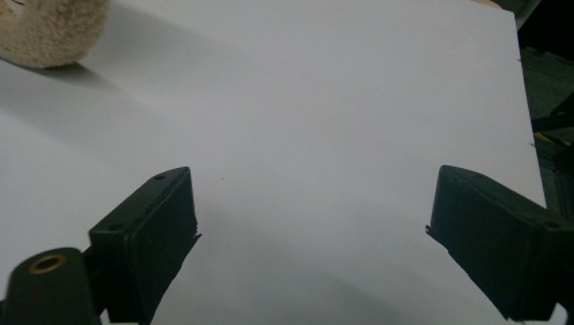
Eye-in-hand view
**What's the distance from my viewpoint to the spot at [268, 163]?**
16.0 cm

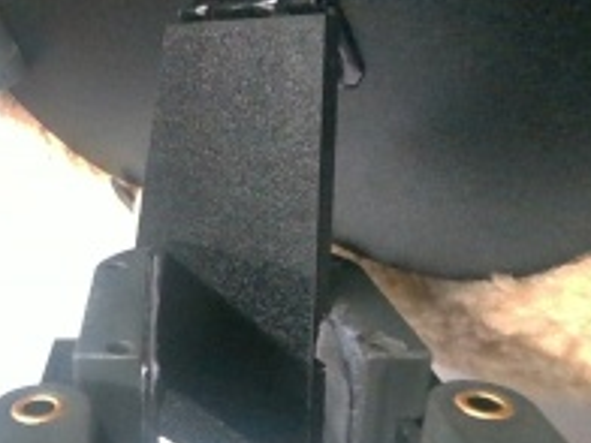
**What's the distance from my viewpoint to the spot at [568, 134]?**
10.8 cm

